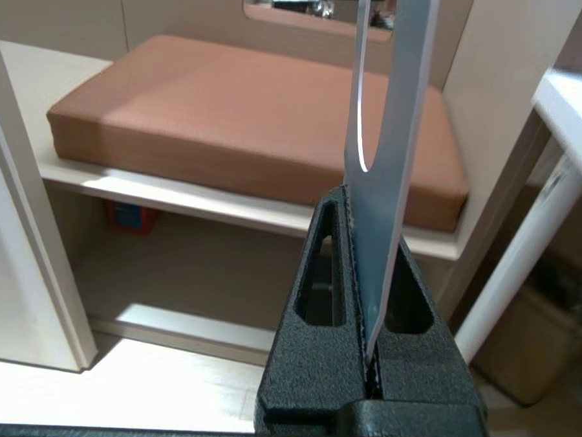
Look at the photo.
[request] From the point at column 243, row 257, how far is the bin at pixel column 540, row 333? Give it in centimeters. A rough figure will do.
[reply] 70
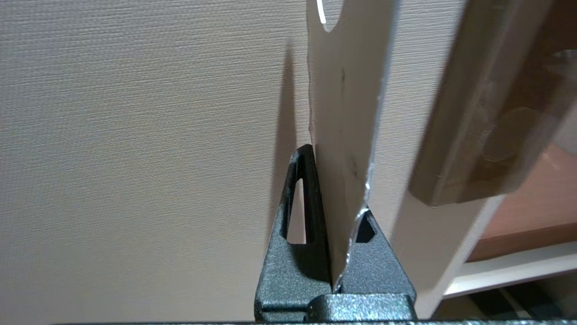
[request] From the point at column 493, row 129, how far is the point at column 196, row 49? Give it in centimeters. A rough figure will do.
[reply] 16
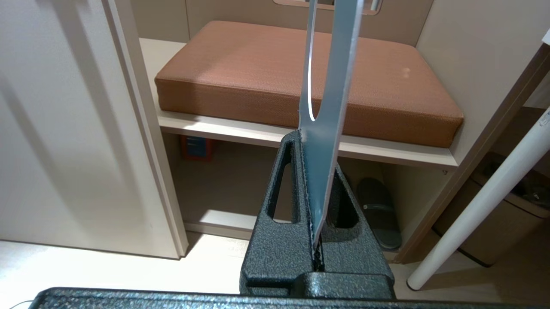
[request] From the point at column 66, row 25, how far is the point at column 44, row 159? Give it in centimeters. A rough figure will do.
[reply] 34
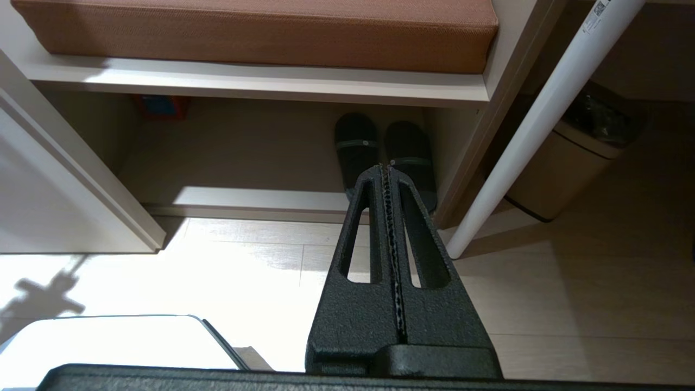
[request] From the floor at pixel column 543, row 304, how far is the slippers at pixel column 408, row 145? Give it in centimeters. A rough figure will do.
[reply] 49
